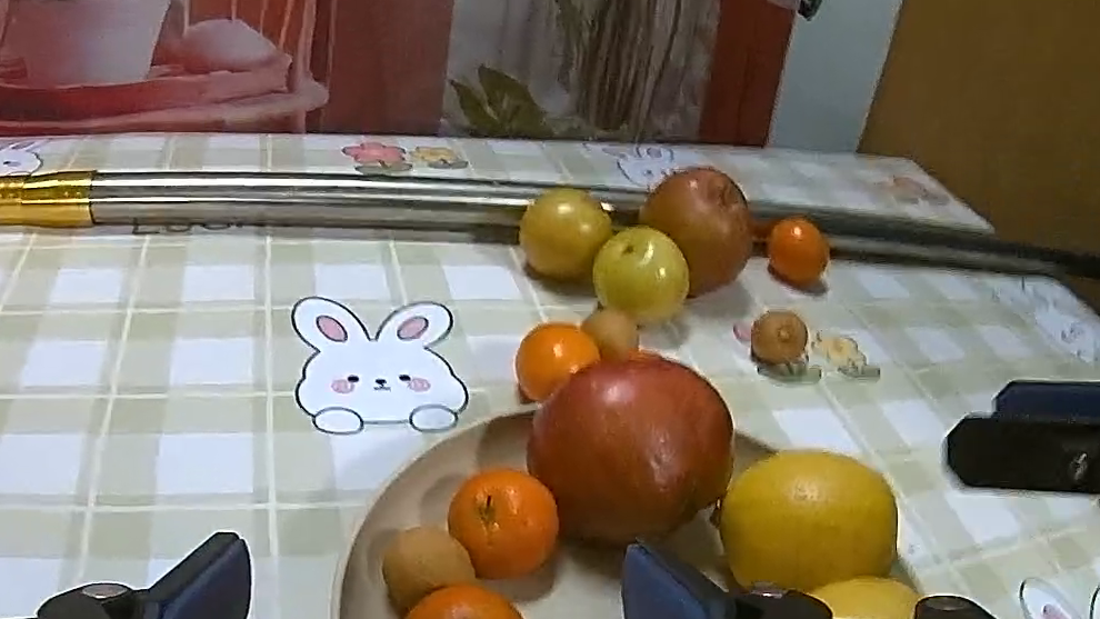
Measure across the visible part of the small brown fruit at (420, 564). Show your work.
True size ≈ 2.4 cm
Endpoints: (385, 581), (461, 545)
Size in pixels = √((461 − 385)² + (581 − 545)²) = 84 px
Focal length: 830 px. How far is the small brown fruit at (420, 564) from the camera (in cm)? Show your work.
Distance from the camera = focal length × true size ÷ size in pixels = 830 × 2.4 ÷ 84 = 23.7 cm
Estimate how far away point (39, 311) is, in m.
0.340
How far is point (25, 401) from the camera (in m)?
0.293
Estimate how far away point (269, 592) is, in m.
0.242
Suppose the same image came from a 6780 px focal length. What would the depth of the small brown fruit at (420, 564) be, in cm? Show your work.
Distance from the camera = focal length × true size ÷ size in pixels = 6780 × 2.4 ÷ 84 = 193.7 cm
